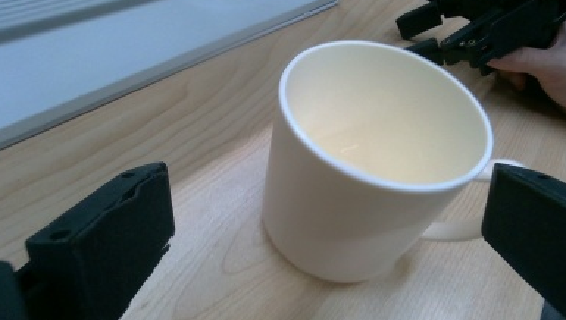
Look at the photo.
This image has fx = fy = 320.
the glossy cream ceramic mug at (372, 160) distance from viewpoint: 18.4 cm
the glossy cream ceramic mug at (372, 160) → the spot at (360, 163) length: 0.8 cm
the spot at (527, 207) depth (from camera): 7.4 cm
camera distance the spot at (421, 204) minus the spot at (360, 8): -25.6 cm
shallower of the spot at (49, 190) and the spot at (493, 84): the spot at (49, 190)
